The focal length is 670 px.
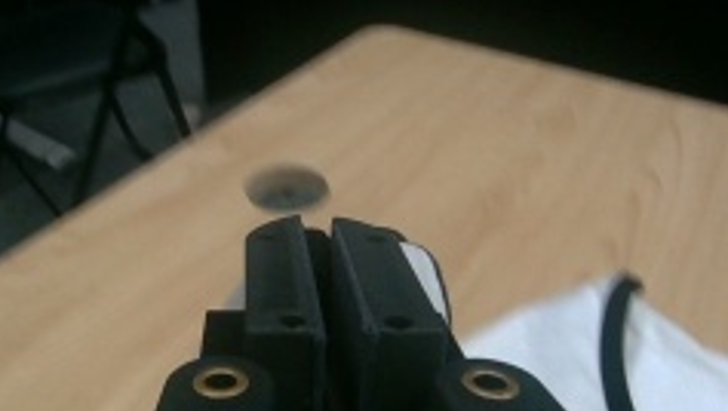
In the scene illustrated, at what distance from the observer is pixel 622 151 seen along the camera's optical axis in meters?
0.45

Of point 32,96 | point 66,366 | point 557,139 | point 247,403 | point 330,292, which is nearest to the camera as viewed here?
point 247,403

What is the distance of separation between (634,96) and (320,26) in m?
0.75

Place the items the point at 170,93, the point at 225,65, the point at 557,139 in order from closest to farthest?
the point at 557,139 → the point at 170,93 → the point at 225,65

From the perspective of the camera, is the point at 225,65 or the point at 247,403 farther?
the point at 225,65

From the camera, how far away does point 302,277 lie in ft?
0.29

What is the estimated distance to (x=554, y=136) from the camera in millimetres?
463

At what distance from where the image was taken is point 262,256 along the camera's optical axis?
0.09 meters

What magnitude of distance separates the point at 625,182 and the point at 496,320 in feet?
0.49

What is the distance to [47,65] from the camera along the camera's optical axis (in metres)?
1.11

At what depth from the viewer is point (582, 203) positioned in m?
0.40

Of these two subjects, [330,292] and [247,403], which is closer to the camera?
[247,403]

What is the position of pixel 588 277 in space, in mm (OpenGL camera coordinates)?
(108, -36, -353)

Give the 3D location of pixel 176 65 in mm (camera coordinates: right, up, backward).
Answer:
(-575, 429, -1984)

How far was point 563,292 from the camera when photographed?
343 mm

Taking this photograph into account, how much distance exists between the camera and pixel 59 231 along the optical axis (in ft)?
1.16

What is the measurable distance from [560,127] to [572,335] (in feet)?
0.69

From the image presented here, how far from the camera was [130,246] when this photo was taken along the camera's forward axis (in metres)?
0.35

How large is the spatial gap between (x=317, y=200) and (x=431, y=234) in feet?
0.22

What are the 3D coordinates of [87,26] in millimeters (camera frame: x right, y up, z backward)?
(-541, 354, -1241)

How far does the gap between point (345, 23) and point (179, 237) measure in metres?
0.83

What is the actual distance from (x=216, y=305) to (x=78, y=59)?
0.98 m

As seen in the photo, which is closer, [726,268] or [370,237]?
[370,237]
